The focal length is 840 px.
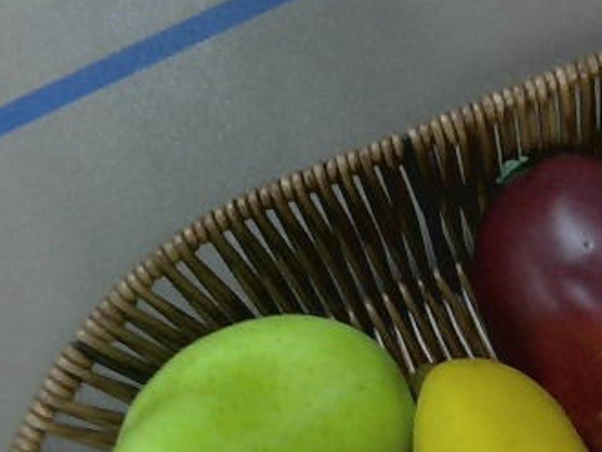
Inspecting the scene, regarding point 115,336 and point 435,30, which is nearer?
point 115,336

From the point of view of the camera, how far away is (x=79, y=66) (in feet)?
0.952

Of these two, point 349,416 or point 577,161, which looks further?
point 577,161

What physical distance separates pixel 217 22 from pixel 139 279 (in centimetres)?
10.3

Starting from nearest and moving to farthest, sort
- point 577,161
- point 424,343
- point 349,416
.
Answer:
point 349,416 → point 577,161 → point 424,343

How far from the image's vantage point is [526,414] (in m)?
0.174

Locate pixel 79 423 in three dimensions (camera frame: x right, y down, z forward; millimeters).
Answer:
(-60, 54, 235)

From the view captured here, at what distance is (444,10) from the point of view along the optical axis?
0.277 metres

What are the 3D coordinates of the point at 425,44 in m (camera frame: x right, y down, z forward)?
(0.042, -0.060, 0.276)

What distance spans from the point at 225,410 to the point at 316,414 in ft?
0.065

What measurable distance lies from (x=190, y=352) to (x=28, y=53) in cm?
14.2

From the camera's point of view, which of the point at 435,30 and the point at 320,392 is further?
the point at 435,30

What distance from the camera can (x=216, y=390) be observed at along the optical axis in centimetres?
18.7

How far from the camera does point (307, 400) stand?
0.186 meters

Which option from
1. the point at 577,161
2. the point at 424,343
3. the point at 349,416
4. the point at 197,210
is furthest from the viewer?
the point at 197,210

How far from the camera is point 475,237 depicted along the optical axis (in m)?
0.220

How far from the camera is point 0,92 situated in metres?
0.292

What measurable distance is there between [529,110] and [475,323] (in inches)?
2.52

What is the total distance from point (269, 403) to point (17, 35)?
178 millimetres

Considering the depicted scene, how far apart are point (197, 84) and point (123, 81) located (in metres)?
0.026

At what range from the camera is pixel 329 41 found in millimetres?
280

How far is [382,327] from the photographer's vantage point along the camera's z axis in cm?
24.6

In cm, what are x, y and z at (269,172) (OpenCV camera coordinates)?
(-1.0, -1.8, 27.4)
